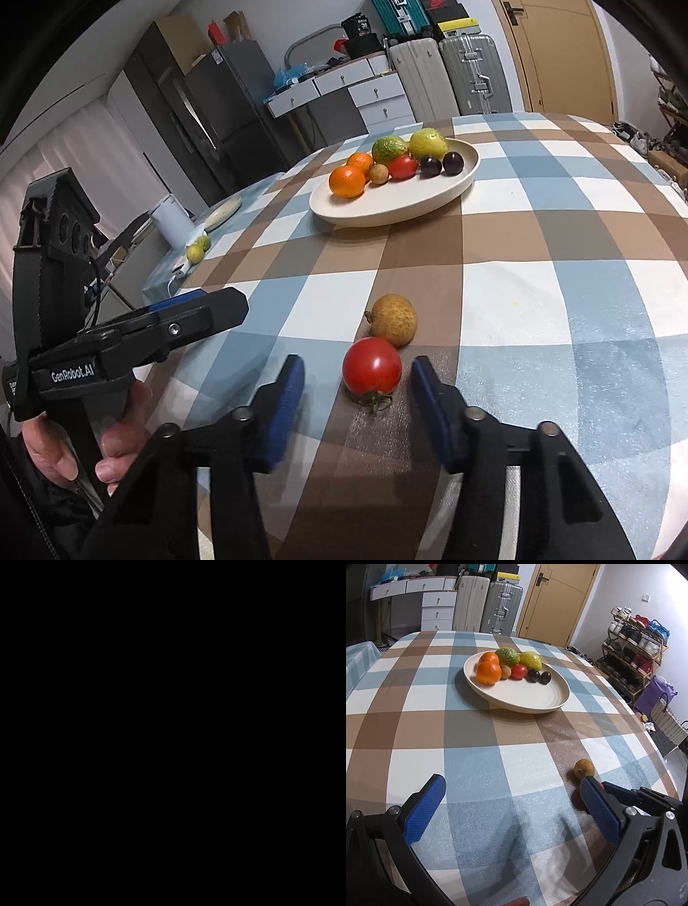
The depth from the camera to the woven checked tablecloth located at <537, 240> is 15.1 centimeters.
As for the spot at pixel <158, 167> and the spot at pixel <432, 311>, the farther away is the spot at pixel <158, 167>.
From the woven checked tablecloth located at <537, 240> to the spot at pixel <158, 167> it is 348.9 centimeters.
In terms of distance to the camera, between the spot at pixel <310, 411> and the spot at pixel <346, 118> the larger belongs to the spot at pixel <346, 118>.
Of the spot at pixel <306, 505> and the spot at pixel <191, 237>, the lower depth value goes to the spot at pixel <306, 505>.
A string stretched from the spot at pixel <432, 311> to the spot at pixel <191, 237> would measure 86.9 centimeters.
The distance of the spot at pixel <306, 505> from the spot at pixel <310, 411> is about 5.6 centimeters.
